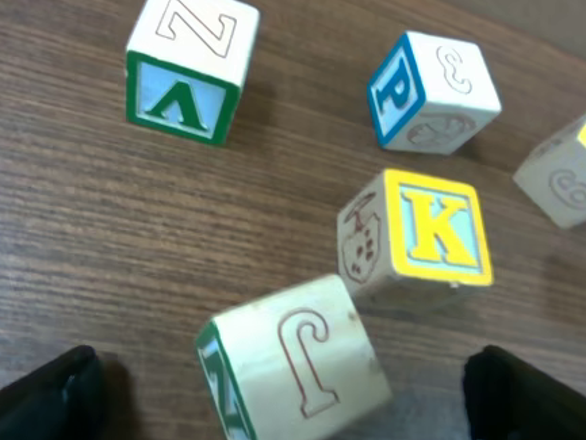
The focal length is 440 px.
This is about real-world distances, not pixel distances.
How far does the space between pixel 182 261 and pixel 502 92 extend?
166 mm

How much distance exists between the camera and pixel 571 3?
0.22m

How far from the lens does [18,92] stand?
12.3 cm

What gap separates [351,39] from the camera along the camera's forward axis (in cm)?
18.1

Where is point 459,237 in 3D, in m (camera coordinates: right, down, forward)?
(0.043, 0.005, 0.114)

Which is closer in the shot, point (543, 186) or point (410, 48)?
point (410, 48)

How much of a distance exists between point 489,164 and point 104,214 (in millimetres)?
144

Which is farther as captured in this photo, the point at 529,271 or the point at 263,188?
the point at 529,271

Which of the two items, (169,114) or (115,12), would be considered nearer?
(169,114)

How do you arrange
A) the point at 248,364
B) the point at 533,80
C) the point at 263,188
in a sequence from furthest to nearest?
the point at 533,80 > the point at 263,188 > the point at 248,364

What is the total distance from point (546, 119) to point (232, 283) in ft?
0.56

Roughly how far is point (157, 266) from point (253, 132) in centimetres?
5.5

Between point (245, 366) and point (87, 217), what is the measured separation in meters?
0.06

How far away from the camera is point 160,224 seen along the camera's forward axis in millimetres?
121

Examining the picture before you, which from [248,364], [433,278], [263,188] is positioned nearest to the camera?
[248,364]

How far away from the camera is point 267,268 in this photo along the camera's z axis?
12.6 cm

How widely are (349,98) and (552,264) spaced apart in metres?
0.10

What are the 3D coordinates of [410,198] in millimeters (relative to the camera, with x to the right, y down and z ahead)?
(30, -6, 114)

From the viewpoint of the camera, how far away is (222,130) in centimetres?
13.0

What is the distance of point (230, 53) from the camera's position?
11.5 centimetres

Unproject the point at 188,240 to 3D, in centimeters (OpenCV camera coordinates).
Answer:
(-2.9, 0.6, 12.2)

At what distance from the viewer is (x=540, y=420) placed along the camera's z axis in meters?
0.07

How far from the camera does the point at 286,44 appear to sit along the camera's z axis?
0.549 ft
